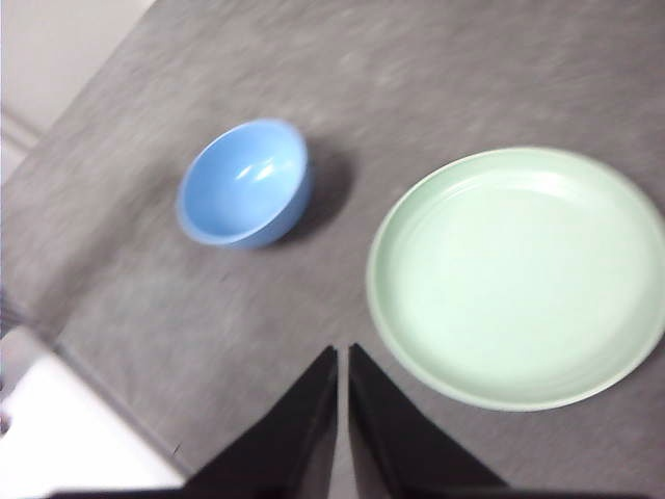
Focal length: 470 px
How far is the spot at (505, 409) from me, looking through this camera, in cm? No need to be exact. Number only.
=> 29
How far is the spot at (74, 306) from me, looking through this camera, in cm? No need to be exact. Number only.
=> 52
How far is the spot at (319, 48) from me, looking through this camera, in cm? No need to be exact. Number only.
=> 57
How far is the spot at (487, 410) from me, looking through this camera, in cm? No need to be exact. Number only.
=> 31
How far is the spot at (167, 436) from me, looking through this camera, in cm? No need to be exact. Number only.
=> 40
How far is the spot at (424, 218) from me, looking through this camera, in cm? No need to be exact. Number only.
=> 39
